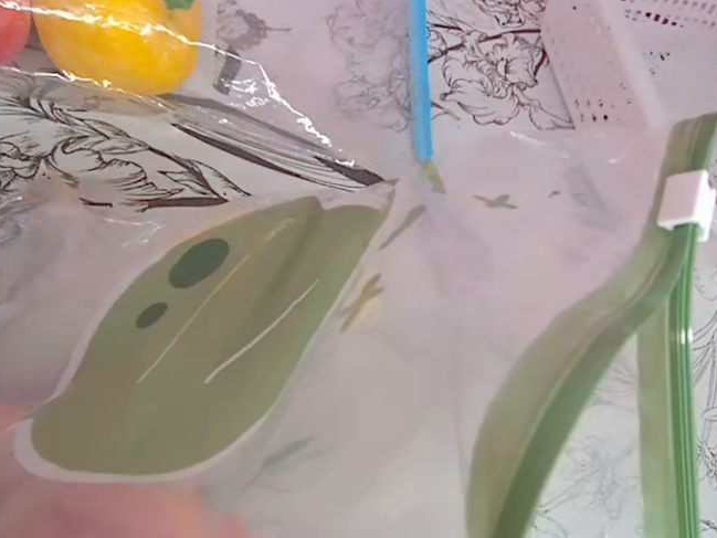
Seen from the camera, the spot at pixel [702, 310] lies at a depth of 465 mm.
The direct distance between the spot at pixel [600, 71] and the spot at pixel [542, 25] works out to 97 mm.
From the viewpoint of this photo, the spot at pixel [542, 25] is 526 mm away.
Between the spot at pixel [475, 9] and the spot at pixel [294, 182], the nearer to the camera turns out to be the spot at pixel [294, 182].
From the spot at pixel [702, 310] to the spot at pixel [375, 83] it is 255 mm.
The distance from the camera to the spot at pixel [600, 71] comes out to 444 mm.
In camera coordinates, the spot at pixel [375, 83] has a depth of 464 mm.
